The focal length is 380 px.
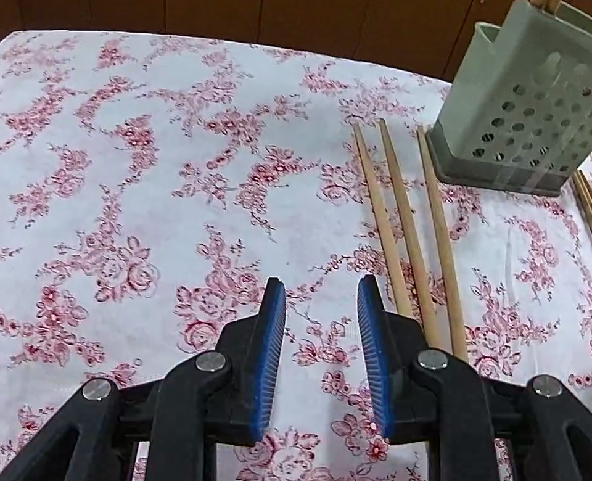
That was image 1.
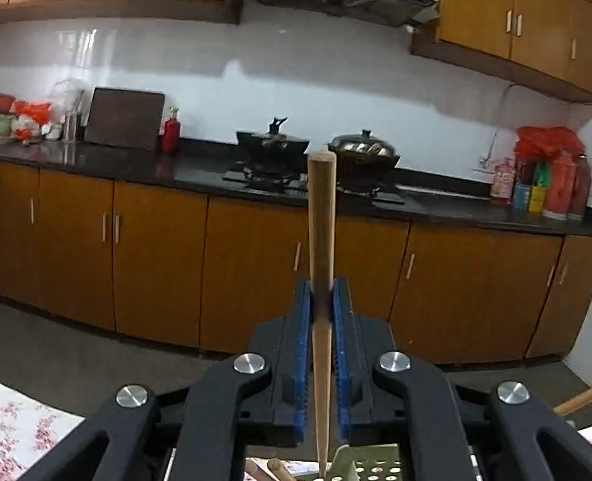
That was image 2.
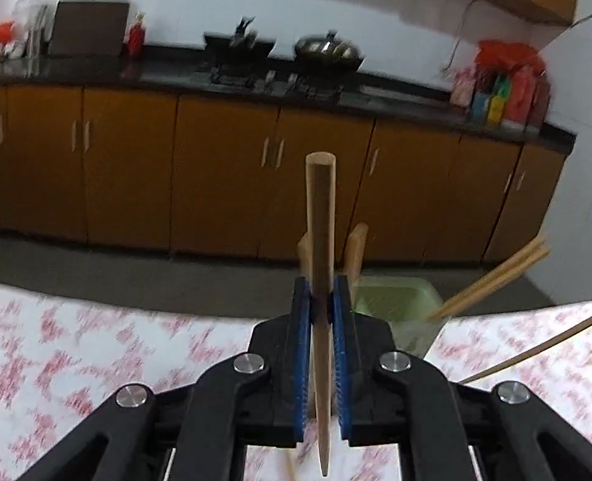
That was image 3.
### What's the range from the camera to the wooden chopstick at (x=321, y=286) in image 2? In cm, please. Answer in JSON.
{"value_cm": 11.3}

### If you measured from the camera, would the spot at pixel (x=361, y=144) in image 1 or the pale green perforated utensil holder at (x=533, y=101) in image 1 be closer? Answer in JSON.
{"value": "pale green perforated utensil holder at (x=533, y=101) in image 1"}

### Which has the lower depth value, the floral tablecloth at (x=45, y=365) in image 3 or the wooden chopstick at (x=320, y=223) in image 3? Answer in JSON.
{"value": "wooden chopstick"}

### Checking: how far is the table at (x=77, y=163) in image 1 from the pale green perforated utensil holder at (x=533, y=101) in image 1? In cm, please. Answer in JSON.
{"value_cm": 29.8}

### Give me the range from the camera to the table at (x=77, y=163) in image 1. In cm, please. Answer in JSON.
{"value_cm": 21.8}

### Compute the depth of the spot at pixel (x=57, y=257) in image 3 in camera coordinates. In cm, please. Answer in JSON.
{"value_cm": 144.2}

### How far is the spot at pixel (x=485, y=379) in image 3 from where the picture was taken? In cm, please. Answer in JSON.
{"value_cm": 44.4}

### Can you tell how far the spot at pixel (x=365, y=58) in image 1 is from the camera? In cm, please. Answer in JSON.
{"value_cm": 133.5}

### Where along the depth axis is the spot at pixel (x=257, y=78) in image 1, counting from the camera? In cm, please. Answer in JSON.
{"value_cm": 29.1}

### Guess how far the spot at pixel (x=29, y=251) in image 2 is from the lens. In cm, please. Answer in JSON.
{"value_cm": 138.0}

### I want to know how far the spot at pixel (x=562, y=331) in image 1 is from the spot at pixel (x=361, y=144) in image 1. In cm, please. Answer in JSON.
{"value_cm": 19.2}

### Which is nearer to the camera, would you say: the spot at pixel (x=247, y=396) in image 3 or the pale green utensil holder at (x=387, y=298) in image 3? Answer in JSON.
{"value": "spot at pixel (x=247, y=396) in image 3"}

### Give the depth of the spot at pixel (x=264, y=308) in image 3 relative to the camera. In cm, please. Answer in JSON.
{"value_cm": 147.2}

